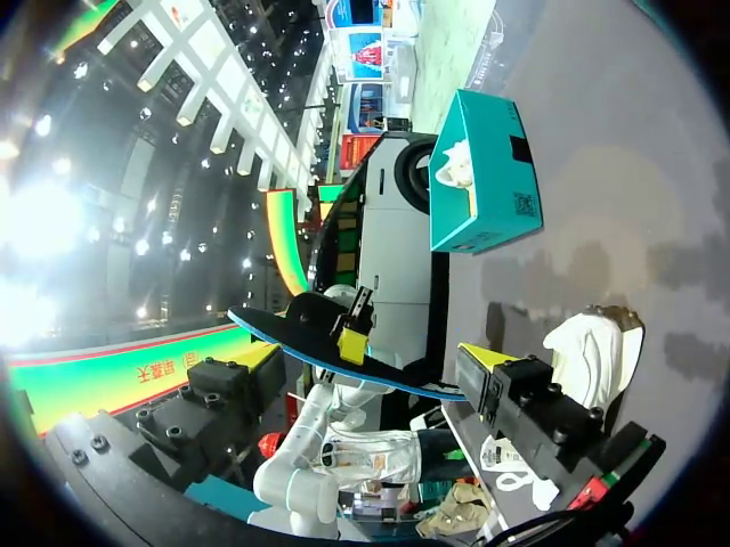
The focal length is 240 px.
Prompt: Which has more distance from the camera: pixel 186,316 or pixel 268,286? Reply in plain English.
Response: Pixel 268,286 is more distant.

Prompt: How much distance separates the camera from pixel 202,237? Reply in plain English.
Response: Its depth is about 502 centimeters.

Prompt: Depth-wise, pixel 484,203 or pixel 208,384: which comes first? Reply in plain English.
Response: I'd say pixel 208,384.

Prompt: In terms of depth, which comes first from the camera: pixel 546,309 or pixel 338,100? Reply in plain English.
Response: That would be pixel 546,309.

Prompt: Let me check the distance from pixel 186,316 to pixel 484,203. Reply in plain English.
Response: The distance is about 652 centimeters.

